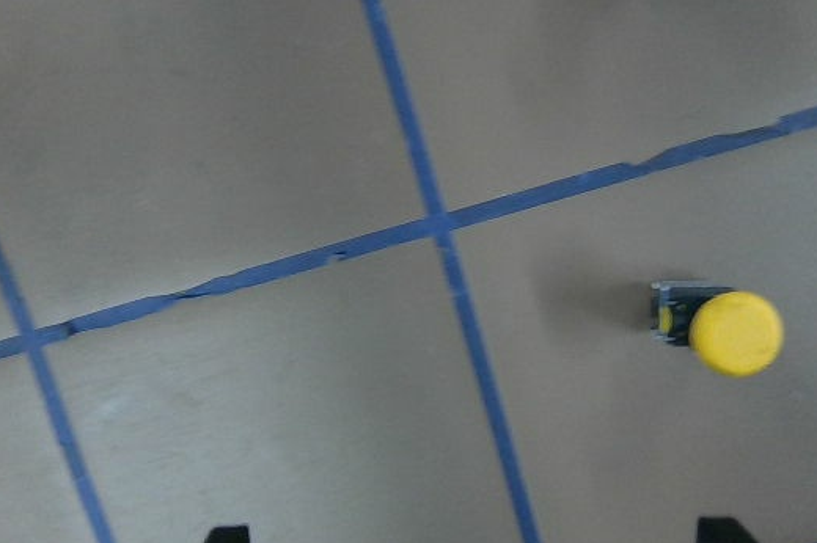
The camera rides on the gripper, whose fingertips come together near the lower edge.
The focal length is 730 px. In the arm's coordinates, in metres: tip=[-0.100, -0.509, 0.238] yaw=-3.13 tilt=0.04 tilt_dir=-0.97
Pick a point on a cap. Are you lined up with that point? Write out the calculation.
Cap: at (737, 336)
Spot straight below the gripper: (449, 346)
Error right in the image ≈ 0.126 m
Error up in the image ≈ 0.016 m
Image right, in the arm's axes = (cos(yaw), sin(yaw)) = (cos(-3.13), sin(-3.13)) = (-1.000, -0.012)
Image up, in the arm's axes = (-sin(yaw), cos(yaw)) = (0.012, -1.000)
Move = error right * image right + error up * image up = 0.126 * (-1.000, -0.012) + 0.016 * (0.012, -1.000) = (-0.126, -0.018) m
Goal = tip + move = (-0.100, -0.509) + (-0.126, -0.018) = (-0.226, -0.527) m
Distance to move = sqrt((-0.126)^2 + (-0.018)^2) = 0.127 m
Lined up (within 0.02 m)? 0.127 >= 0.02, so no
